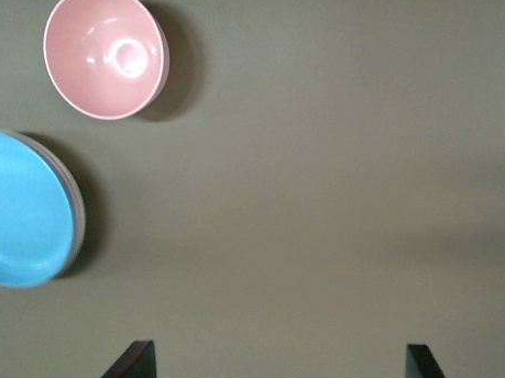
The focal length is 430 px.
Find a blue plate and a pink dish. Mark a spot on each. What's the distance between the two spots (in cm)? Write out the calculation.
Blue plate: at (15, 211), depth ≈ 54.4 cm
Pink dish: at (106, 48), depth ≈ 48.1 cm
Gap across the image ≈ 23.9 cm
Depth gap = 54.4 − 48.1 = 6.3 cm
Straight-line distance = √(gap across the image² + depth gap²) = √(23.9² + 6.3²) = 24.7 cm
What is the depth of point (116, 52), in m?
0.482
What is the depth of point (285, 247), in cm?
52.2
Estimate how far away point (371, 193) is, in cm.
49.4
